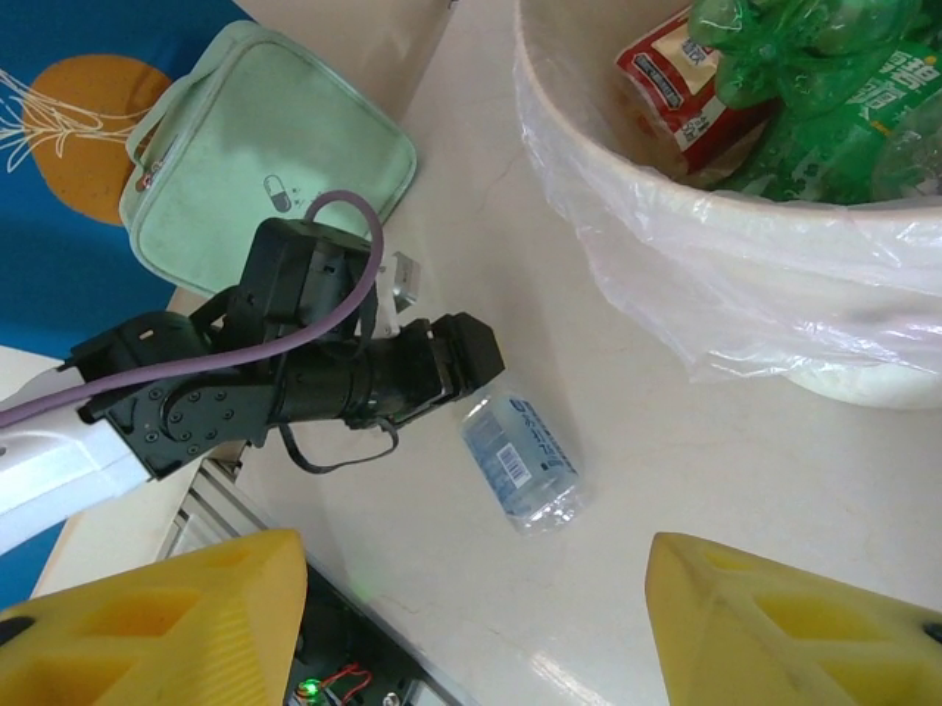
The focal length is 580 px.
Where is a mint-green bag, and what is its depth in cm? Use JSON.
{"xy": [262, 131], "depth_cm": 54.1}
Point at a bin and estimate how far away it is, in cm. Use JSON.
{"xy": [819, 294], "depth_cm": 17.0}
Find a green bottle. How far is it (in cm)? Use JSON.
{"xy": [819, 158], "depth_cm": 21.1}
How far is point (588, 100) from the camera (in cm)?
24.3
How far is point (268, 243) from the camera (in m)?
0.315
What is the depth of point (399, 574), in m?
0.527
